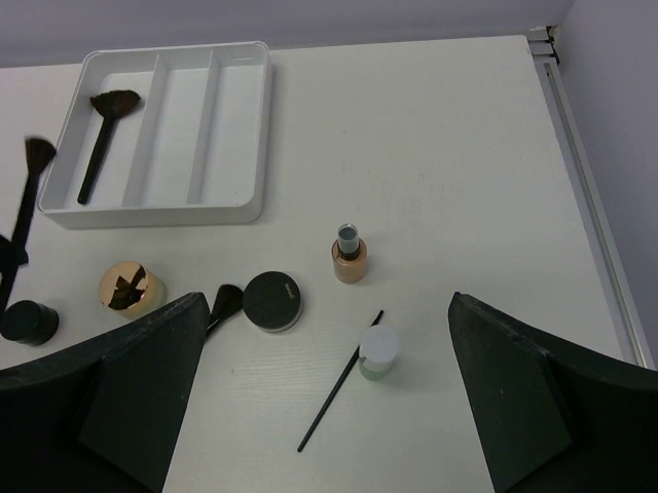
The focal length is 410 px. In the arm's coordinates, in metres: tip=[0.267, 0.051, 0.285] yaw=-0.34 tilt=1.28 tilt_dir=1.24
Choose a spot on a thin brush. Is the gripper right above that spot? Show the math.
Thin brush: pixel (332, 396)
Where the gripper would land: (348, 382)
Error right in the picture ~ -0.015 m
Error up in the picture ~ -0.014 m
Picture right, in the arm's axes = (cos(yaw), sin(yaw)) = (cos(-0.34), sin(-0.34)) = (0.943, -0.333)
Picture up, in the arm's axes = (-sin(yaw), cos(yaw)) = (0.333, 0.943)
Move = error right * picture right + error up * picture up = -0.015 * (0.943, -0.333) + (-0.014) * (0.333, 0.943) = (-0.019, -0.008) m
Goal = tip + move = (0.267, 0.051) + (-0.019, -0.008) = (0.248, 0.043) m
Distance to move = sqrt((-0.019)**2 + (-0.008)**2) = 0.021 m
Lined up (within 0.02 m)? 0.021 >= 0.02, so no
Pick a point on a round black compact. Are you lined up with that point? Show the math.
Round black compact: pixel (272, 300)
Where the gripper would land: (348, 382)
Error right in the picture ~ -0.076 m
Error up in the picture ~ 0.081 m
Picture right, in the arm's axes = (cos(yaw), sin(yaw)) = (cos(-0.34), sin(-0.34)) = (0.943, -0.333)
Picture up, in the arm's axes = (-sin(yaw), cos(yaw)) = (0.333, 0.943)
Move = error right * picture right + error up * picture up = -0.076 * (0.943, -0.333) + 0.081 * (0.333, 0.943) = (-0.045, 0.102) m
Goal = tip + move = (0.267, 0.051) + (-0.045, 0.102) = (0.222, 0.153) m
Distance to move = sqrt((-0.045)**2 + 0.102**2) = 0.111 m
Lined up (within 0.02 m)? 0.111 >= 0.02, so no
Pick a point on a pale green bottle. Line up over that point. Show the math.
Pale green bottle: pixel (377, 352)
Where the gripper would land: (348, 382)
Error right in the picture ~ 0.026 m
Error up in the picture ~ 0.009 m
Picture right, in the arm's axes = (cos(yaw), sin(yaw)) = (cos(-0.34), sin(-0.34)) = (0.943, -0.333)
Picture up, in the arm's axes = (-sin(yaw), cos(yaw)) = (0.333, 0.943)
Move = error right * picture right + error up * picture up = 0.026 * (0.943, -0.333) + 0.009 * (0.333, 0.943) = (0.028, 0.000) m
Goal = tip + move = (0.267, 0.051) + (0.028, 0.000) = (0.295, 0.051) m
Distance to move = sqrt(0.028**2 + 0.000**2) = 0.028 m
Lined up before moving (within 0.02 m)? 0.028 >= 0.02, so no
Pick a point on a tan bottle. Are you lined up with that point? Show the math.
Tan bottle: pixel (349, 258)
Where the gripper would land: (348, 382)
Error right in the picture ~ 0.006 m
Error up in the picture ~ 0.112 m
Picture right, in the arm's axes = (cos(yaw), sin(yaw)) = (cos(-0.34), sin(-0.34)) = (0.943, -0.333)
Picture up, in the arm's axes = (-sin(yaw), cos(yaw)) = (0.333, 0.943)
Move = error right * picture right + error up * picture up = 0.006 * (0.943, -0.333) + 0.112 * (0.333, 0.943) = (0.043, 0.104) m
Goal = tip + move = (0.267, 0.051) + (0.043, 0.104) = (0.310, 0.155) m
Distance to move = sqrt(0.043**2 + 0.104**2) = 0.113 m
Lined up (within 0.02 m)? 0.113 >= 0.02, so no
